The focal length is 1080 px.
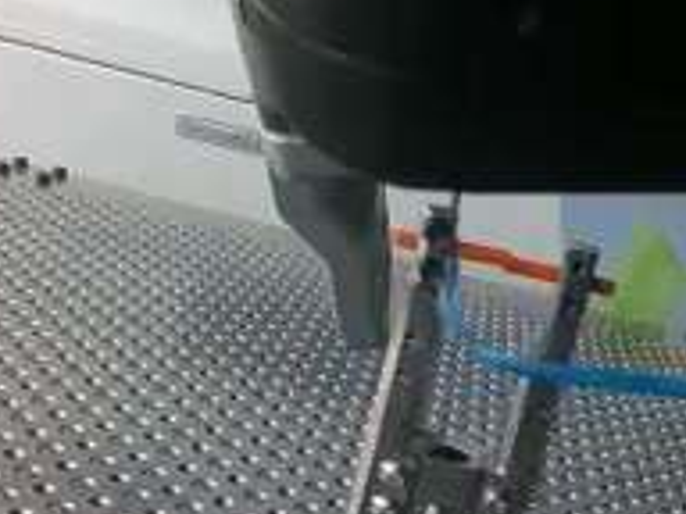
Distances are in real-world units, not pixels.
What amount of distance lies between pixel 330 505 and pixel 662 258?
0.462 m

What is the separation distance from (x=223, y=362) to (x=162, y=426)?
88mm

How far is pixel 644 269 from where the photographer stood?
2.650ft

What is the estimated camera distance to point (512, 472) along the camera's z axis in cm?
19.3

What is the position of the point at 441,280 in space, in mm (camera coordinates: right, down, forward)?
(17, 4, 187)

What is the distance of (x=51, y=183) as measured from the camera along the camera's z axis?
83.3 cm

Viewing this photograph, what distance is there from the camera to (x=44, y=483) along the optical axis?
41.0 centimetres

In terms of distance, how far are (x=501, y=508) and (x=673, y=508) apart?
1.098ft

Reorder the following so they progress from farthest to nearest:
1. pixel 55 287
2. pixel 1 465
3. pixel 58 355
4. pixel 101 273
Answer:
pixel 101 273 > pixel 55 287 > pixel 58 355 > pixel 1 465

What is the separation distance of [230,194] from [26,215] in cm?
59.9

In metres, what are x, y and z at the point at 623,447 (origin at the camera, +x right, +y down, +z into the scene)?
(0.147, 0.101, 0.556)

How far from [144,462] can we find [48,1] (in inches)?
43.37

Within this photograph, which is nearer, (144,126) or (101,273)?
(101,273)

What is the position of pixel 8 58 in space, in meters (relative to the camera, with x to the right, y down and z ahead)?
(-0.383, -0.230, 1.336)

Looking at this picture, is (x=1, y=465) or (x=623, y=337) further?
(x=623, y=337)

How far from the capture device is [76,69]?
1.329 metres

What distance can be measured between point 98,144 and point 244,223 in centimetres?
54.1

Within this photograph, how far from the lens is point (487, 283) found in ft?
2.700

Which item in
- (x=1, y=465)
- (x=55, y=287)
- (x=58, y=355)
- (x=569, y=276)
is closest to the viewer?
(x=569, y=276)

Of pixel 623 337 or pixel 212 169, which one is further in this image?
pixel 212 169

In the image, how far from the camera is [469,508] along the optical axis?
196mm

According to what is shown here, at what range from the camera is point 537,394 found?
0.620 ft

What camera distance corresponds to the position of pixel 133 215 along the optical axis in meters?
0.793
